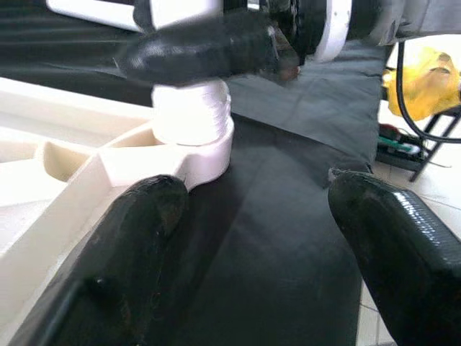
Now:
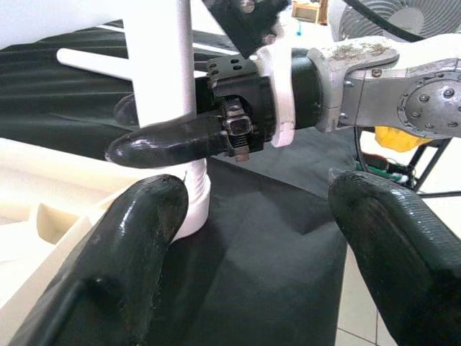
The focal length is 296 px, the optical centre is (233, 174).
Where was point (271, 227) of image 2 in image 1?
[288, 181]
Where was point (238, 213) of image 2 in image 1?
[250, 166]
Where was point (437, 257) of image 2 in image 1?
on the gripper
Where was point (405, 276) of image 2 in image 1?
on the gripper
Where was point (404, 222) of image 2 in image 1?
on the gripper
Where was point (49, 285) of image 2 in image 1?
on the gripper
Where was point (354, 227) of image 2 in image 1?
on the gripper
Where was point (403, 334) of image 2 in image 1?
on the gripper
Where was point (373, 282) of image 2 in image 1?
on the gripper
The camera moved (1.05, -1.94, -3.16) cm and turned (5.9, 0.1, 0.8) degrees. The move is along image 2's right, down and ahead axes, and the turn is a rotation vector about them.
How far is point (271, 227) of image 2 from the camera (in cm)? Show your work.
In image 1: (288, 181)
Lens distortion: small
Without the rotation = (288, 181) rotated by (-5.9, -0.1, -0.8) degrees = (288, 211)
Shift in x = 288 - 271 = 17 px
Pixels from centre = 288 - 233 = 55 px
Depth = (focal length × move right - pixels from centre × move ahead) / shift = (296 × 1.05 - 55 × (-3.16)) / 17 = (310.8 - (-173.8)) / 17 = 484.6 / 17 = 28.5 cm
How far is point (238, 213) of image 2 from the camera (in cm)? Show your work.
In image 1: (250, 166)
Lens distortion: small
Without the rotation = (250, 166) rotated by (-5.9, -0.1, -0.8) degrees = (250, 196)
Shift in y = 196 - 213 = -17 px
Pixels from centre = 196 - 174 = 22 px
Depth = (focal length × move down - pixels from centre × move ahead) / shift = (296 × (-1.94) - 22 × (-3.16)) / (-17) = (-574.24 - (-69.52)) / (-17) = -504.72 / (-17) = 29.7 cm
